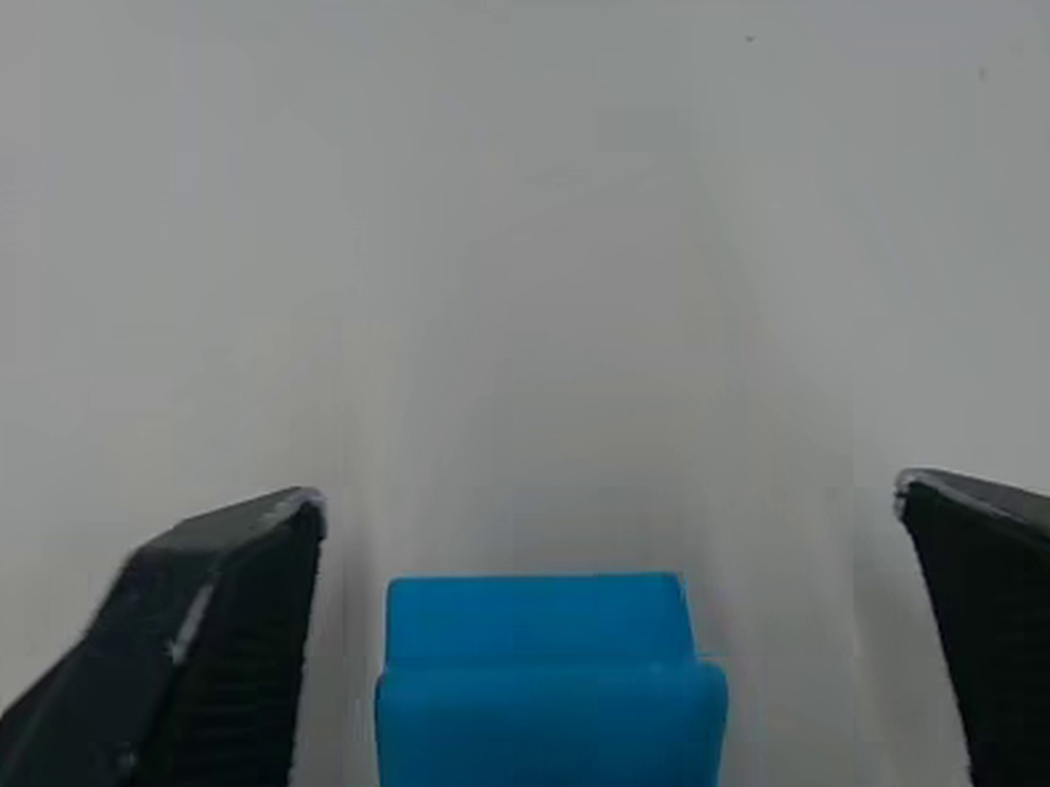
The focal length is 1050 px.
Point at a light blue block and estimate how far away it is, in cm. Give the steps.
Pixel: (551, 756)
Edge pixels: (378, 760), (719, 755)
Size in pixels = sqrt((719 - 378)^2 + (760 - 755)^2) = 341 px
Real size: about 2.9 cm
Distance = focal length * real size / size in pixels = 1050 * 2.9 / 341 = 8.9 cm
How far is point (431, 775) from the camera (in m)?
0.09
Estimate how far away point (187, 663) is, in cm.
6.6
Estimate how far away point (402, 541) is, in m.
0.13
